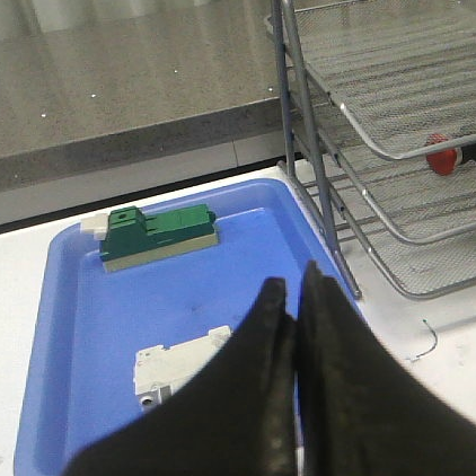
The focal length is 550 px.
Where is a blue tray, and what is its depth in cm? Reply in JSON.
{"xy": [99, 316], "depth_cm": 52.4}
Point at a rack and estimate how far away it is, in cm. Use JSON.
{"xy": [403, 77], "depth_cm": 54.0}
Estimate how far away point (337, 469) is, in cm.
6.4
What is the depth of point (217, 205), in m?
0.638
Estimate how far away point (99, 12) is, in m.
1.196
